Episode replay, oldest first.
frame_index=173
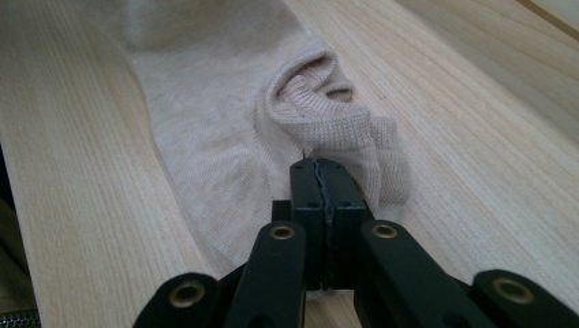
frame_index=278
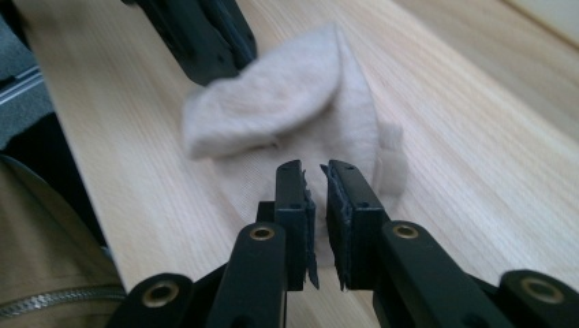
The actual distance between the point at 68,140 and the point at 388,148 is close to 17.6 centimetres.
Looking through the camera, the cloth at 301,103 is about 10.1 centimetres away.
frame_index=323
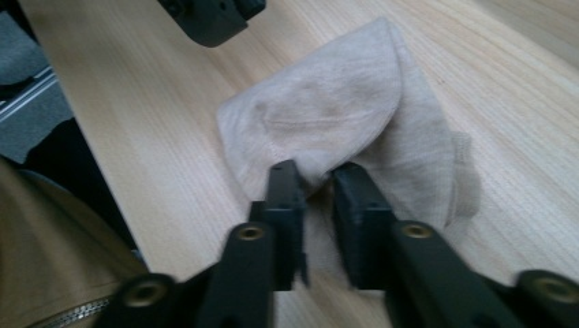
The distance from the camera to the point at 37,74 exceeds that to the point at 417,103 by 104.0 centimetres.
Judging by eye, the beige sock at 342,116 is 9.7 centimetres from the camera.
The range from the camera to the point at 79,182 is 25.2 centimetres.
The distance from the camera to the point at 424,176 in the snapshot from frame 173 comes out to 11.3 centimetres.
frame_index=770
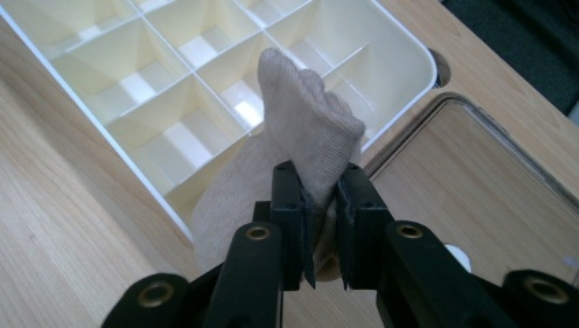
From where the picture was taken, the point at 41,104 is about 22.4 centimetres away.
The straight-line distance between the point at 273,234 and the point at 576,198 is 35.4 centimetres.
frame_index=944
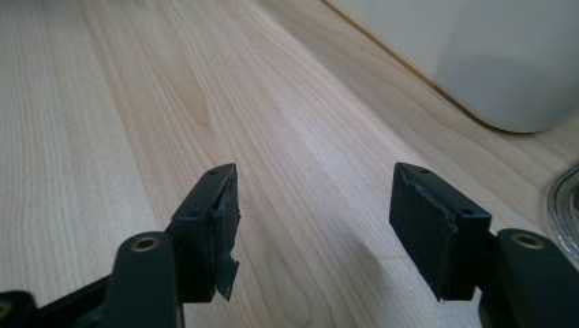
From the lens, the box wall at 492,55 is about 13.0 centimetres away.
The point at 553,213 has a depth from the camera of 12.5 centimetres.
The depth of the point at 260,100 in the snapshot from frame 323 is 10.8 centimetres.
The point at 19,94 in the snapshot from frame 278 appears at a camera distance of 108.0 centimetres.
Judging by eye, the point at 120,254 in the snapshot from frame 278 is 13.9 centimetres from the camera.
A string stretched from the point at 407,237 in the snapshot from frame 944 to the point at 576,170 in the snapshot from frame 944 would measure 11.3 centimetres.
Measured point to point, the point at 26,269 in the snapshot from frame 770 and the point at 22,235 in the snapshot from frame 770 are 2.3 centimetres apart.
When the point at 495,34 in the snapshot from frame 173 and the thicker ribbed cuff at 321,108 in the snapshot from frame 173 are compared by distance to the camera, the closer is the thicker ribbed cuff at 321,108 in the snapshot from frame 173.
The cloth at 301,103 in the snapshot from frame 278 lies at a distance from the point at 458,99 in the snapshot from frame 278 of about 9.3 centimetres.
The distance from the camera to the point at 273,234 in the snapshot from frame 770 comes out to 6.5 centimetres.
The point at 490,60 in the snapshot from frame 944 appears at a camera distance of 13.2 centimetres.
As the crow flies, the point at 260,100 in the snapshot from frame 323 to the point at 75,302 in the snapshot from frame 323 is 15.5 centimetres.
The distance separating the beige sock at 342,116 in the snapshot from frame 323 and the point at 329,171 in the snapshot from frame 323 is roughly 1.9 centimetres.
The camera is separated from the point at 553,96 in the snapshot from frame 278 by 14.1 centimetres.
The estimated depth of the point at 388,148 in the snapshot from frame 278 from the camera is 14.1 centimetres.
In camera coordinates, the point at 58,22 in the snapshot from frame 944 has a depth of 21.5 centimetres.
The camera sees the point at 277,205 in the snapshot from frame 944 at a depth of 12.8 centimetres.
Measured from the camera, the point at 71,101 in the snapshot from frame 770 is 22.9 centimetres away.
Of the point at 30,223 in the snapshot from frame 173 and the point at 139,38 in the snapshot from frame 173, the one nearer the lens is the point at 30,223 in the snapshot from frame 173.
